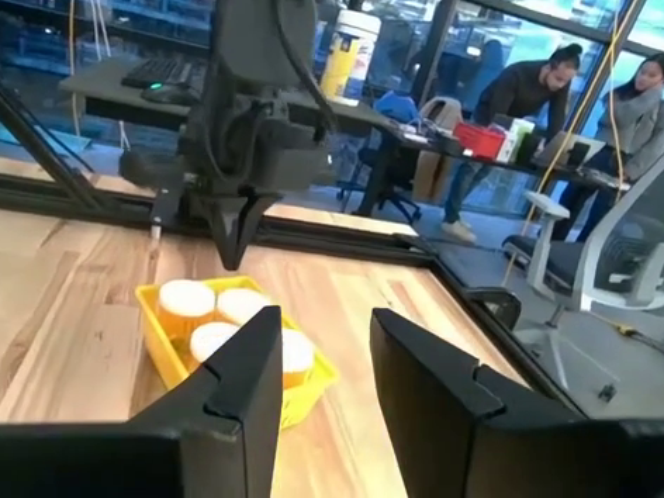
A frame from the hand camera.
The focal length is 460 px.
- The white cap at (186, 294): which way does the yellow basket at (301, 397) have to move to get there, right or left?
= left
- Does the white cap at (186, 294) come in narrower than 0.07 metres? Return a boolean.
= True
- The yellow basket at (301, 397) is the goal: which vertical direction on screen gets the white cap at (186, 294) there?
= down
